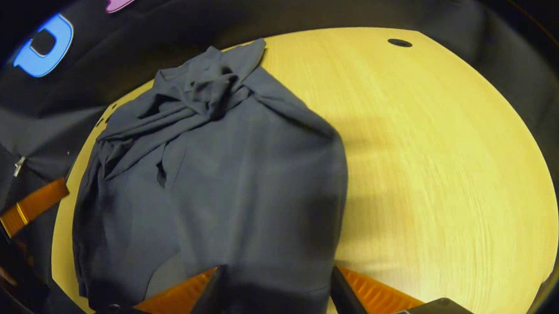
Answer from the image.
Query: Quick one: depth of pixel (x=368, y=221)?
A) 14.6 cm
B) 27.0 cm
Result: A) 14.6 cm
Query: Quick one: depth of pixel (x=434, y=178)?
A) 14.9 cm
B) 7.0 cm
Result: A) 14.9 cm
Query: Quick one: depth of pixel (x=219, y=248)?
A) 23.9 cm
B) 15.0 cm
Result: B) 15.0 cm
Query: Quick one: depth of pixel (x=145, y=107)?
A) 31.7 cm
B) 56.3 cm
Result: A) 31.7 cm
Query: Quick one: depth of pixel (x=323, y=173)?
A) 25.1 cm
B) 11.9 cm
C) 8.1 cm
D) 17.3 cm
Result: D) 17.3 cm
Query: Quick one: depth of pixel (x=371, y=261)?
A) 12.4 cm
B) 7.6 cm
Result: A) 12.4 cm
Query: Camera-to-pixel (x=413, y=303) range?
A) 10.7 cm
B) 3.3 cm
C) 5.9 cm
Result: C) 5.9 cm
